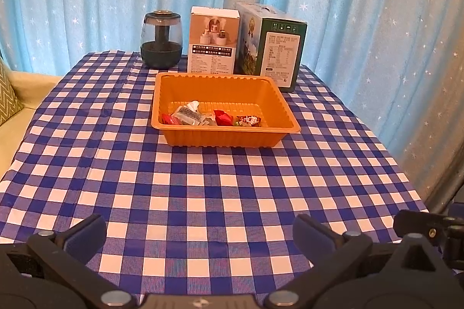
The range from the camera to the orange tray at pixel 238,95 is 67.0 centimeters.
Width-wise, the orange tray at pixel 238,95 comes in at 27.6 centimeters.
The green box at pixel 270,43 appears at a camera distance of 67.8 centimeters.
